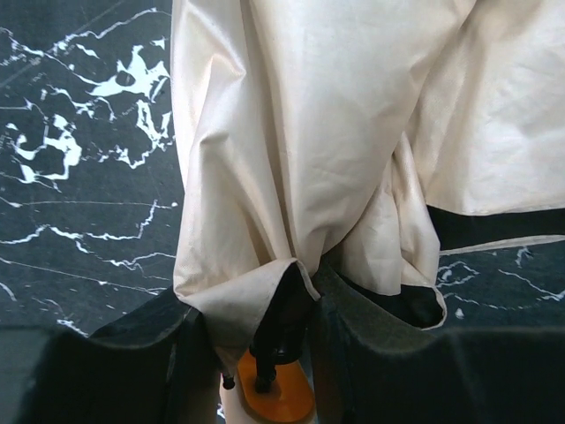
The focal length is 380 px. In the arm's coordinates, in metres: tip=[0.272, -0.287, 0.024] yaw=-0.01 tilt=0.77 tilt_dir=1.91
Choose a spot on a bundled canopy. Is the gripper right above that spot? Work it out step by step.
Bundled canopy: pixel (374, 109)
Going straight down, the gripper lands at: (273, 255)
Error right in the image ≈ 0.039 m
Error up in the image ≈ 0.053 m
Image right, in the arm's axes = (cos(yaw), sin(yaw)) = (cos(-0.01), sin(-0.01)) = (1.000, -0.010)
Image up, in the arm's axes = (-sin(yaw), cos(yaw)) = (0.010, 1.000)
Move = error right × image right + error up × image up = 0.039 × (1.000, -0.010) + 0.053 × (0.010, 1.000) = (0.040, 0.053) m
Goal = tip + move = (0.272, -0.287) + (0.040, 0.053) = (0.312, -0.234) m
Length of the move = √(0.040² + 0.053²) = 0.066 m
Lined up (within 0.02 m)? 0.066 ≥ 0.02, so no
